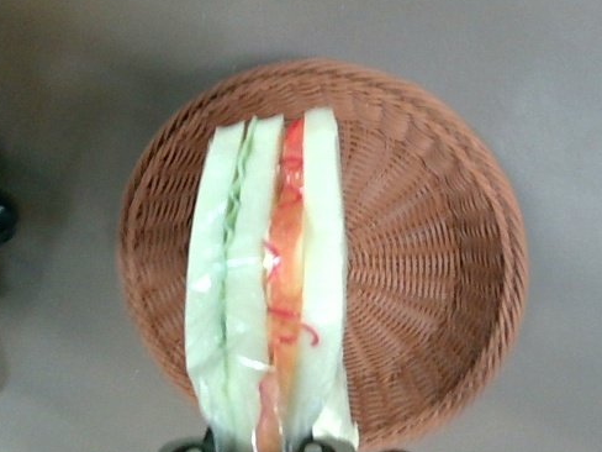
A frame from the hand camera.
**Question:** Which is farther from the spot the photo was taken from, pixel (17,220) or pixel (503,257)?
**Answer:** pixel (17,220)

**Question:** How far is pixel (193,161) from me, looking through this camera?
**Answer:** 35.9 cm

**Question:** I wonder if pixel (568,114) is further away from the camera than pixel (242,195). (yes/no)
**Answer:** yes

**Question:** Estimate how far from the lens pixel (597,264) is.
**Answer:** 35.0 cm

